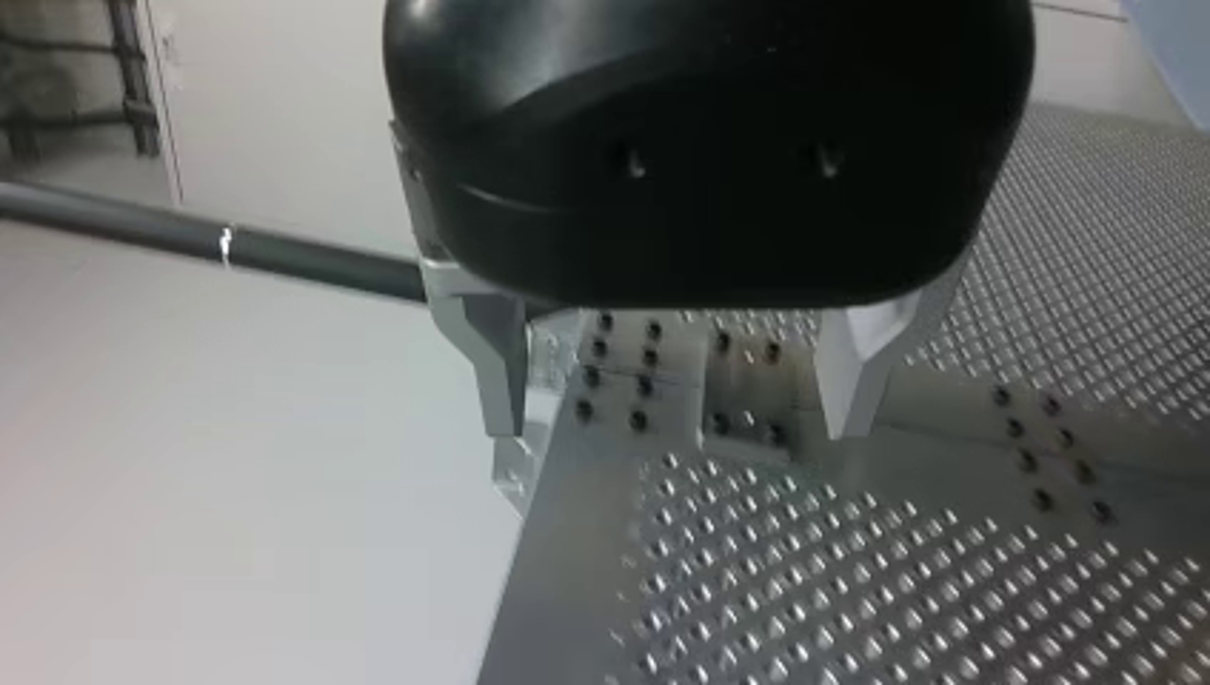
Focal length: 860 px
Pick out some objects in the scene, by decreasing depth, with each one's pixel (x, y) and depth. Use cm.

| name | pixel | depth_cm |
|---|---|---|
| black metal pole | [124, 115] | 197.6 |
| black metal pole | [84, 47] | 189.8 |
| black metal pole | [121, 38] | 187.1 |
| black metal pole | [84, 215] | 60.4 |
| small metal plate | [749, 406] | 47.4 |

